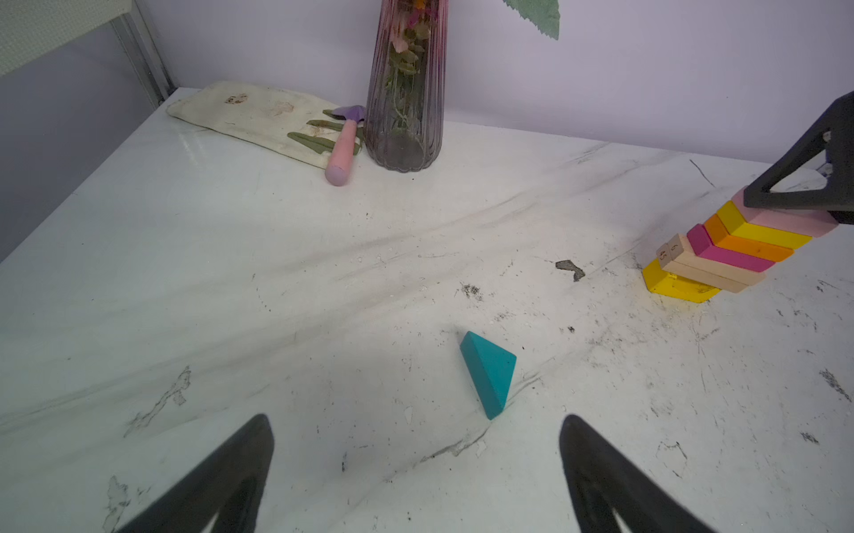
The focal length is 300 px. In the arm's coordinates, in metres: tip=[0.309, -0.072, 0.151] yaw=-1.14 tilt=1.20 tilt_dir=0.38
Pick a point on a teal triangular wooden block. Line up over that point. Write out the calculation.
Teal triangular wooden block: pixel (490, 363)
Going straight down, the gripper lands at: (392, 494)
Offset right in the picture: about 0.067 m
Offset up in the picture: about 0.070 m
Picture right, in the arm's axes = (cos(yaw), sin(yaw)) = (cos(-1.14), sin(-1.14)) = (0.418, -0.909)
Picture up, in the arm's axes = (-sin(yaw), cos(yaw)) = (0.909, 0.418)
Move = offset right * picture right + offset up * picture up = 0.067 * (0.418, -0.909) + 0.070 * (0.909, 0.418) = (0.092, -0.032) m
Target = tip + move = (0.309, -0.072) + (0.092, -0.032) = (0.401, -0.104) m
Distance to move = sqrt(0.092^2 + (-0.032)^2) = 0.097 m
Lined up to begin with (within 0.02 m)? 0.097 >= 0.02, so no
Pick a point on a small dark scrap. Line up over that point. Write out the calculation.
Small dark scrap: pixel (565, 265)
Going straight down, the gripper lands at: (392, 494)
Offset right in the picture: about 0.180 m
Offset up in the picture: about 0.191 m
Picture right, in the arm's axes = (cos(yaw), sin(yaw)) = (cos(-1.14), sin(-1.14)) = (0.418, -0.909)
Picture up, in the arm's axes = (-sin(yaw), cos(yaw)) = (0.909, 0.418)
Move = offset right * picture right + offset up * picture up = 0.180 * (0.418, -0.909) + 0.191 * (0.909, 0.418) = (0.249, -0.084) m
Target = tip + move = (0.309, -0.072) + (0.249, -0.084) = (0.558, -0.156) m
Distance to move = sqrt(0.249^2 + (-0.084)^2) = 0.263 m
Lined up to begin with (within 0.02 m)? 0.263 >= 0.02, so no
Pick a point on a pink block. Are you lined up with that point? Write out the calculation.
Pink block: pixel (704, 247)
Going straight down, the gripper lands at: (392, 494)
Offset right in the picture: about 0.272 m
Offset up in the picture: about 0.163 m
Picture right, in the arm's axes = (cos(yaw), sin(yaw)) = (cos(-1.14), sin(-1.14)) = (0.418, -0.909)
Picture up, in the arm's axes = (-sin(yaw), cos(yaw)) = (0.909, 0.418)
Move = offset right * picture right + offset up * picture up = 0.272 * (0.418, -0.909) + 0.163 * (0.909, 0.418) = (0.262, -0.179) m
Target = tip + move = (0.309, -0.072) + (0.262, -0.179) = (0.571, -0.251) m
Distance to move = sqrt(0.262^2 + (-0.179)^2) = 0.317 m
Lined up (within 0.02 m)? 0.317 >= 0.02, so no
